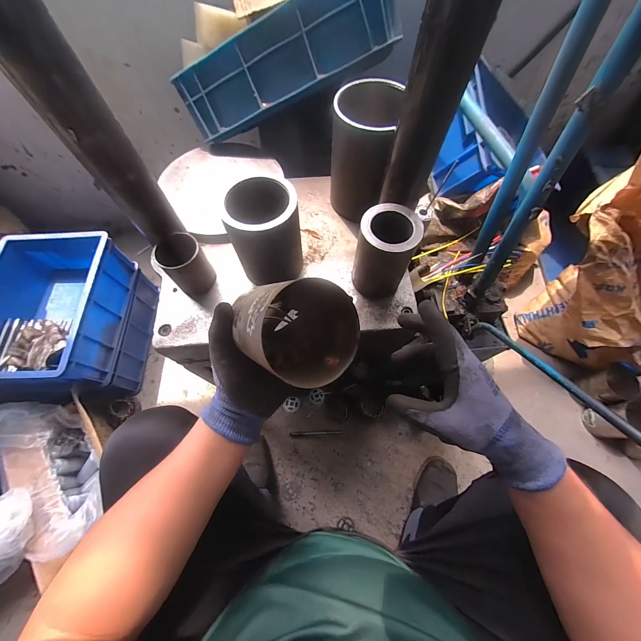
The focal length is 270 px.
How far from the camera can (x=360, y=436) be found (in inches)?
31.16

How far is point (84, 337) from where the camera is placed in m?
0.661

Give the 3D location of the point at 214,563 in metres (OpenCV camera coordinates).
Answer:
(-0.144, 0.329, 0.371)

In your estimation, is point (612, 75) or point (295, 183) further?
point (295, 183)

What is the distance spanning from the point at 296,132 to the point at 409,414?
686mm

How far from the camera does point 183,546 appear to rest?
298 millimetres

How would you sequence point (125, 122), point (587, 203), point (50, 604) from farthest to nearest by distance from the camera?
point (125, 122), point (587, 203), point (50, 604)

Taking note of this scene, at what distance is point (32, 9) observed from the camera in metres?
0.232

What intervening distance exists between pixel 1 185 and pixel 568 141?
1.476 m

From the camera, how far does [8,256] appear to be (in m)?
0.726

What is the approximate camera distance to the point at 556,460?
0.256 metres

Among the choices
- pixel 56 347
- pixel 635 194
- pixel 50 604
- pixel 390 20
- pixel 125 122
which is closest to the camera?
pixel 50 604

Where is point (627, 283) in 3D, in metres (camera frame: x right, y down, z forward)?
(0.700, -0.085, 0.622)

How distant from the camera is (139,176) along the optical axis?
1.241ft

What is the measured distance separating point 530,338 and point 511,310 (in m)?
0.120

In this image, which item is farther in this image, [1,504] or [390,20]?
[1,504]

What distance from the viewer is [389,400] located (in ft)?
1.011

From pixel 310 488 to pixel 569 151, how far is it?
0.855 m

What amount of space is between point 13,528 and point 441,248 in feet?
3.682

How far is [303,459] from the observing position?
2.556ft

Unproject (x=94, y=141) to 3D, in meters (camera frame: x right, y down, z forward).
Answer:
(-0.259, -0.206, 0.313)

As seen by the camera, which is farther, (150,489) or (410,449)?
(410,449)

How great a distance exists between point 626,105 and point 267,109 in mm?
1205
